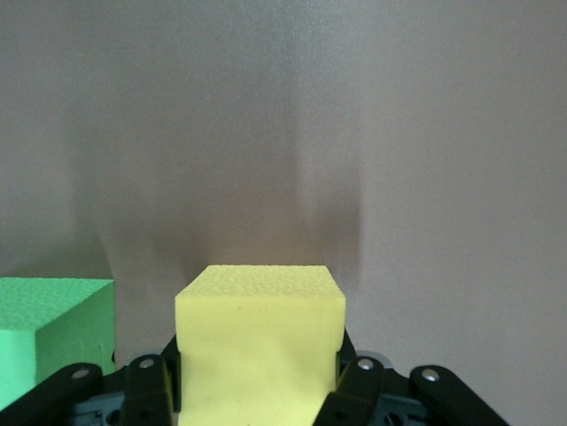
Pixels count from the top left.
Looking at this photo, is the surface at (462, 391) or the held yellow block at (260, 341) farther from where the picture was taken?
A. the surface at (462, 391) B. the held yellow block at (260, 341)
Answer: B.
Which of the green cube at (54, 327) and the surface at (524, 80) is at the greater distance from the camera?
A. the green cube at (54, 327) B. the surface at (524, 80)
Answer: B.
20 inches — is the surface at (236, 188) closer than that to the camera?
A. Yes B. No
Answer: A.
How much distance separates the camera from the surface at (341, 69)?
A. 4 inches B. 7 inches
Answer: B.
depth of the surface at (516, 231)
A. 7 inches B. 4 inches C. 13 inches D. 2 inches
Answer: A.
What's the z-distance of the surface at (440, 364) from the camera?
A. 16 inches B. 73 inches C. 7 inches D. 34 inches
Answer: C.
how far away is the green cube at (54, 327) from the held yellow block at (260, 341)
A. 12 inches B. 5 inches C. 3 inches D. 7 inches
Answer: C.
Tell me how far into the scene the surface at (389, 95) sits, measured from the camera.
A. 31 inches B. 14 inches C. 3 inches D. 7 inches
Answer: D.
